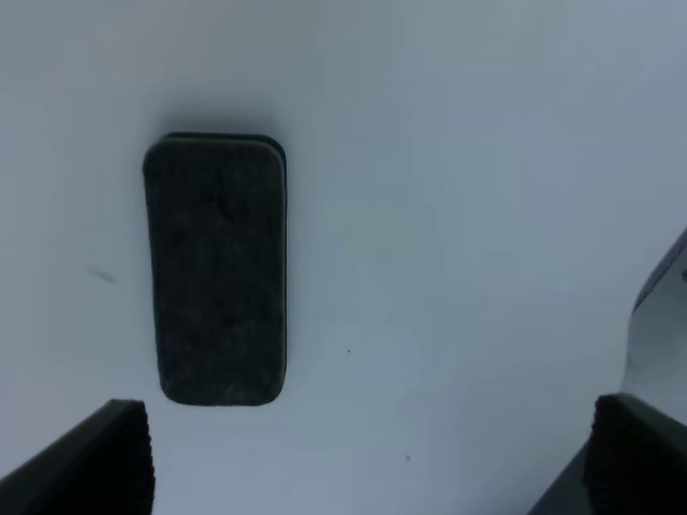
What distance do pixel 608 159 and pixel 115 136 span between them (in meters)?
0.19

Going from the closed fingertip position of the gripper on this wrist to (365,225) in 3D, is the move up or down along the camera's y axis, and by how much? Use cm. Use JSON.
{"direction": "up", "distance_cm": 4.5}

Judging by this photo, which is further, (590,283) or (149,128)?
(590,283)

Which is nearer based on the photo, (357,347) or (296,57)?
(296,57)

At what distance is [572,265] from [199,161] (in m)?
0.15

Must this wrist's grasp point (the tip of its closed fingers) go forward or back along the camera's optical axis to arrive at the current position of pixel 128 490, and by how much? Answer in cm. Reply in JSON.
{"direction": "back", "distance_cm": 3.2}

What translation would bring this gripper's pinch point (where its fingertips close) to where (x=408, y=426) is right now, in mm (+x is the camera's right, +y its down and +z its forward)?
(24, 45, 175)

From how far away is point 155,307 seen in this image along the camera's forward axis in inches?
10.12

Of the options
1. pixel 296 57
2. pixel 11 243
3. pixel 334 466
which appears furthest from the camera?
pixel 334 466

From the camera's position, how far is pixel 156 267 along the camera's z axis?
9.81 inches

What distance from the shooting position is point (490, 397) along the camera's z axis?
294 millimetres

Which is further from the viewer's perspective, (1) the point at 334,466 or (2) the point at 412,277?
(1) the point at 334,466

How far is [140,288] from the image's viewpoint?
0.27 m

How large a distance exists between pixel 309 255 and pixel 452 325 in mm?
69

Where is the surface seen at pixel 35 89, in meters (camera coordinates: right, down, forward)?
(-0.114, -0.063, 0.240)

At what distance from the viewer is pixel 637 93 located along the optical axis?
0.803 ft

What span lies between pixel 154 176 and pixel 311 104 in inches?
2.50

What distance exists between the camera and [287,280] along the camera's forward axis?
26.9 cm

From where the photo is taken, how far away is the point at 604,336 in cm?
28.2

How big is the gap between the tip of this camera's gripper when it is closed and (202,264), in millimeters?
141

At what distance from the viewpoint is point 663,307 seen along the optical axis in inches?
10.95

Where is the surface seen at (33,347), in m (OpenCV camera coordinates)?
(-0.134, 0.036, 0.279)

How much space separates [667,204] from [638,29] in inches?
2.72

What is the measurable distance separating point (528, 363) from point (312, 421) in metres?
0.10

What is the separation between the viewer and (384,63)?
239 millimetres

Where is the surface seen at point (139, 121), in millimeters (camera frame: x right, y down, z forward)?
(-78, -52, 245)

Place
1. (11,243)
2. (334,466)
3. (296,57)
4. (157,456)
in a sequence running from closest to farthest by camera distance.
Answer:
1. (157,456)
2. (296,57)
3. (11,243)
4. (334,466)
